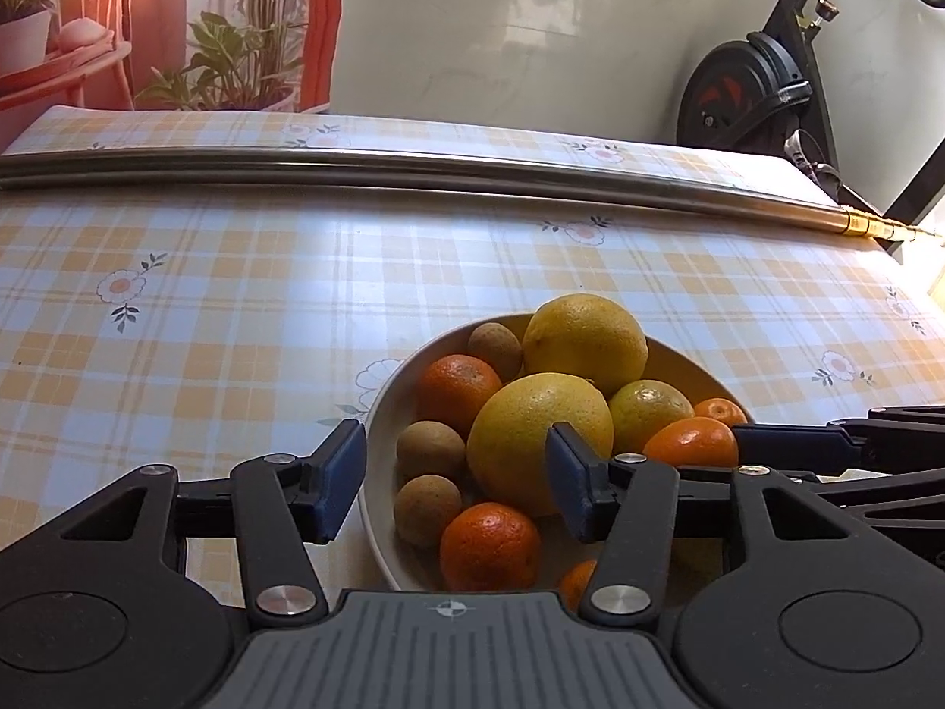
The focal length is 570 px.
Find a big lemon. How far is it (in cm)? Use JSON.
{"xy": [507, 434], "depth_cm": 20.2}
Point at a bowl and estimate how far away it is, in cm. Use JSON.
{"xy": [410, 568], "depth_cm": 19.8}
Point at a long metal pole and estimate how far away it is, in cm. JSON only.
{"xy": [90, 167], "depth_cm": 36.0}
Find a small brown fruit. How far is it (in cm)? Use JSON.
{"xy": [427, 503], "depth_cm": 20.1}
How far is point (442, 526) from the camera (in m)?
0.198
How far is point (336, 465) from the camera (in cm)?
11.0
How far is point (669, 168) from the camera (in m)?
0.548
